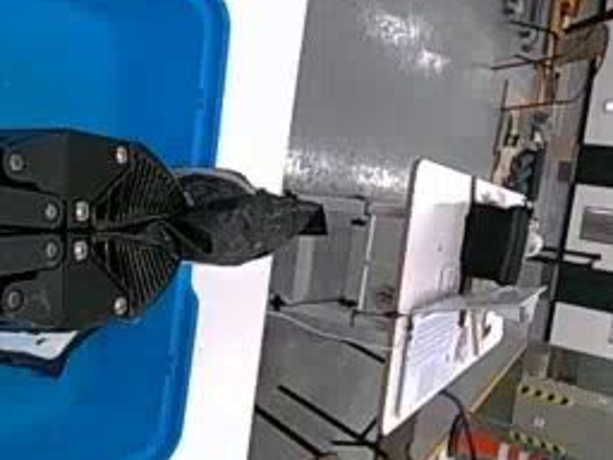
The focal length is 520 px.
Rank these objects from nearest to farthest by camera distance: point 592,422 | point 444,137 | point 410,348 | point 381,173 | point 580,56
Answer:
point 410,348 < point 381,173 < point 444,137 < point 580,56 < point 592,422

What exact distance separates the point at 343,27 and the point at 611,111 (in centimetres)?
837.4

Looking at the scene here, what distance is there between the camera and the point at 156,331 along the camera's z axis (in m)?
0.361

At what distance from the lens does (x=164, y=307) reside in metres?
0.358

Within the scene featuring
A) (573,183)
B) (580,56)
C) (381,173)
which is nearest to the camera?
(381,173)

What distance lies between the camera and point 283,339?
2019 millimetres

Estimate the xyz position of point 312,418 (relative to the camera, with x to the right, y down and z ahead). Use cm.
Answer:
(3.1, 84.2, 232.0)

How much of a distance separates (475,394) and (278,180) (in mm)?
5563

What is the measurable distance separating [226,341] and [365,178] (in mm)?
1962

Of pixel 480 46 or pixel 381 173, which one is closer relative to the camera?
pixel 381 173

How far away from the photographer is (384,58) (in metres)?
2.373

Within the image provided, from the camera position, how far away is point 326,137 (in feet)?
6.837

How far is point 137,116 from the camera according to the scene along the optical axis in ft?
1.190

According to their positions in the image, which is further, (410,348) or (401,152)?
(401,152)

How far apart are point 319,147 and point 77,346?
1751mm

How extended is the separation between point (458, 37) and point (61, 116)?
319.9cm

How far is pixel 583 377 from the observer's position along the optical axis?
8.747 meters

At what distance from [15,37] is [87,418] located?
0.249 metres

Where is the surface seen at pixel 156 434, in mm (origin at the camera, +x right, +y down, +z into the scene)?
(-102, 140, 363)

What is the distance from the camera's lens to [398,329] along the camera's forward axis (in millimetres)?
1074

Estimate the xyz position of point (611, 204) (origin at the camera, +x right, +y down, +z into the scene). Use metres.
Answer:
(5.343, -0.442, 8.634)

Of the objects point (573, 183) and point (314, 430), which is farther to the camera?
point (573, 183)

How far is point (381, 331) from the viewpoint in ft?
3.917
